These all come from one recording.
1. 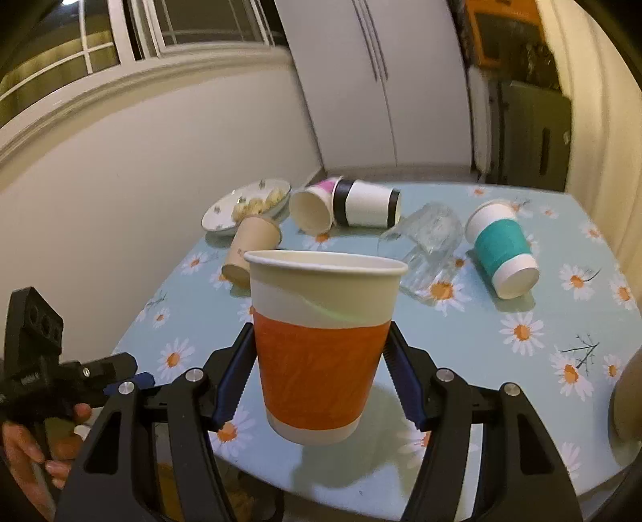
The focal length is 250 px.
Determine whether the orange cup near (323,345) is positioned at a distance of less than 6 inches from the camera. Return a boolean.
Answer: True
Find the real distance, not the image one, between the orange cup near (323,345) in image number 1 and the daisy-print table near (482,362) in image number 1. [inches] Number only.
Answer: 7.0
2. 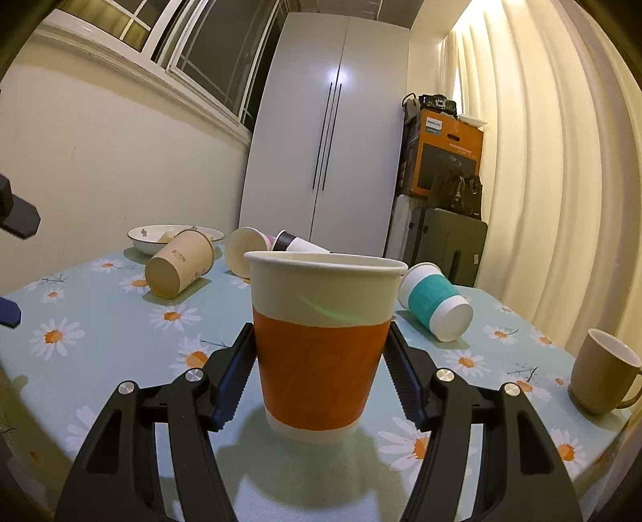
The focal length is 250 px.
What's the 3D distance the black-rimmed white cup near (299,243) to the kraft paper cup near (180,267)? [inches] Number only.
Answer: 7.0
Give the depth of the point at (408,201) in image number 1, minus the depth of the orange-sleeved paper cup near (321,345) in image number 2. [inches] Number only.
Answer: 12.1
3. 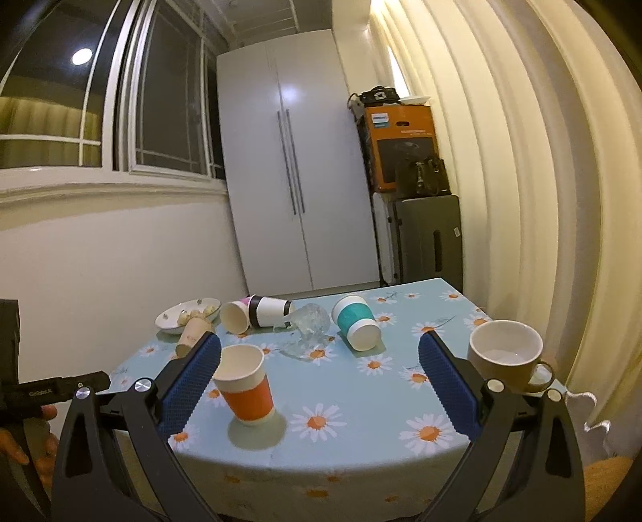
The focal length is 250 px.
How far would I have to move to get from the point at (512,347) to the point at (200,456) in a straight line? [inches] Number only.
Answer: 16.3
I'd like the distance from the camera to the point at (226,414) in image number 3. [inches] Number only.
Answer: 10.9
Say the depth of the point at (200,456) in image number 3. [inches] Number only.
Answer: 7.9
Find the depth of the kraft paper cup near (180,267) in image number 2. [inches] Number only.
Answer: 9.4
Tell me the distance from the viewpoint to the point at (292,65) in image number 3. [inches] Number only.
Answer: 56.2
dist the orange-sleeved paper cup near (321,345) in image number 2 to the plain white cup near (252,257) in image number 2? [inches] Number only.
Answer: 1.6
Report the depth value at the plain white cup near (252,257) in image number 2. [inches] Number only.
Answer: 3.6
